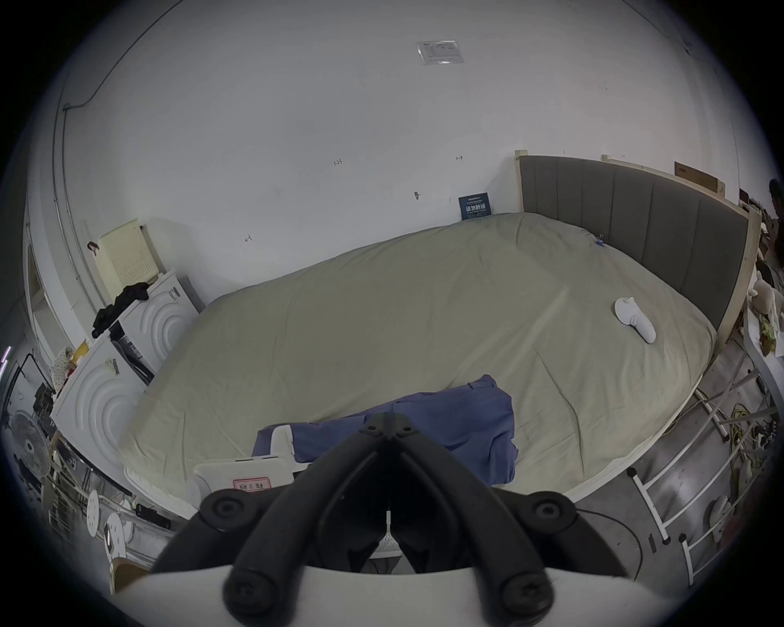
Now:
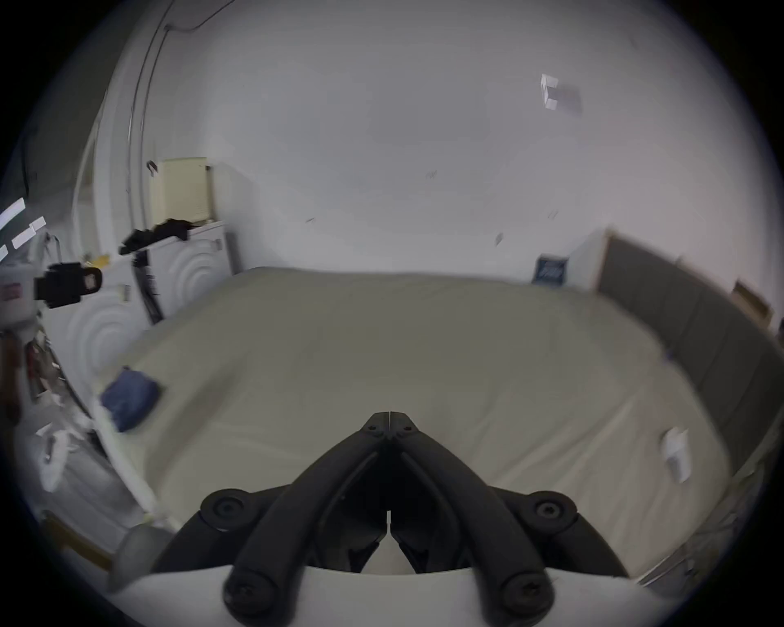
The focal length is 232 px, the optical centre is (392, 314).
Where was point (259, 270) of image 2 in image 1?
[219, 300]
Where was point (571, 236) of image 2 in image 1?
[483, 170]
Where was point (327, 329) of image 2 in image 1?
[288, 321]
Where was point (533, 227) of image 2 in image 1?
[444, 175]
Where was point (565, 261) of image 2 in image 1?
[485, 194]
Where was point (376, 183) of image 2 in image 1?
[293, 185]
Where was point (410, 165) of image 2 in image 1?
[316, 159]
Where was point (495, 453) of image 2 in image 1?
[441, 362]
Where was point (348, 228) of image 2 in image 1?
[282, 233]
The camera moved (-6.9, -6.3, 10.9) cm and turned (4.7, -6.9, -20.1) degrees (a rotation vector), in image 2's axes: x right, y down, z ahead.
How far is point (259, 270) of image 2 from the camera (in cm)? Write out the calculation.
Match in image 1: (219, 300)
Lens distortion: too large to triangulate
Depth by eye ≈ 125.5 cm
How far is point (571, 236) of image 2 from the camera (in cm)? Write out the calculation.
Match in image 1: (483, 170)
Lens distortion: too large to triangulate
Depth by eye ≈ 90.1 cm
